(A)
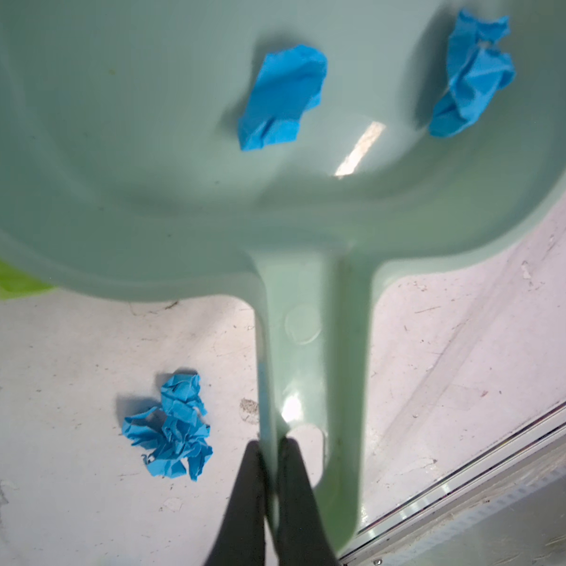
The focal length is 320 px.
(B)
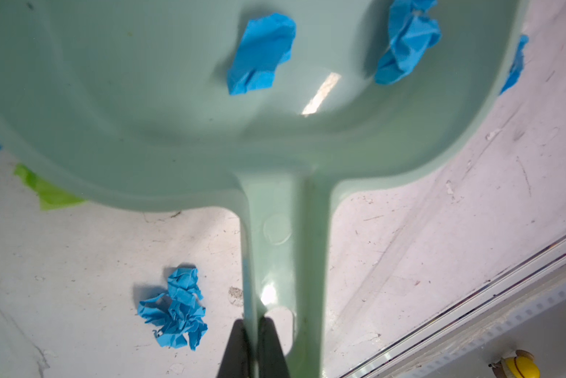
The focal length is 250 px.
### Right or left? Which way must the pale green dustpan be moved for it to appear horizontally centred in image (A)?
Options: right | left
right

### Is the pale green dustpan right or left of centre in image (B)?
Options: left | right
left

